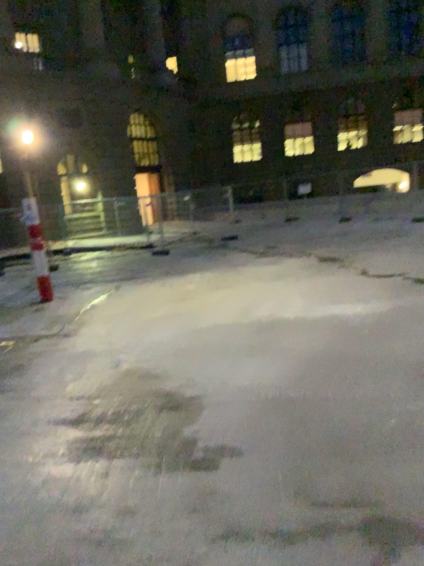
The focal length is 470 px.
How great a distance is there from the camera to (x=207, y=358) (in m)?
4.81

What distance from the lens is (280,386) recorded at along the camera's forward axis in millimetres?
3957

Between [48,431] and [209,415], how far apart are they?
123cm

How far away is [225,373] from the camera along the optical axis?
4.36m

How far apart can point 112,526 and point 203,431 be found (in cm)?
103

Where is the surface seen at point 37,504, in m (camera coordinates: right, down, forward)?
(-0.99, 1.29, 2.68)

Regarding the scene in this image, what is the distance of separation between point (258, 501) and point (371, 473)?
67cm

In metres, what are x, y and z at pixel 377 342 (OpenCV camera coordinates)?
(1.69, 0.67, 4.77)

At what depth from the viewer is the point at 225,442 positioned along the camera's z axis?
3162mm

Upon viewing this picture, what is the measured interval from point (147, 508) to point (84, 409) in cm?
153

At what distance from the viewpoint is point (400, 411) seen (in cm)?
334

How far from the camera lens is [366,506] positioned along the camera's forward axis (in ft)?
7.84

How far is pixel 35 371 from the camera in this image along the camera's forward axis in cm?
486

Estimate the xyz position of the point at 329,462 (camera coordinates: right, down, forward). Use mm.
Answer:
(705, 1106, 2814)

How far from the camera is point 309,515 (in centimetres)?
237

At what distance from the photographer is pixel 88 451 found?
3230 mm
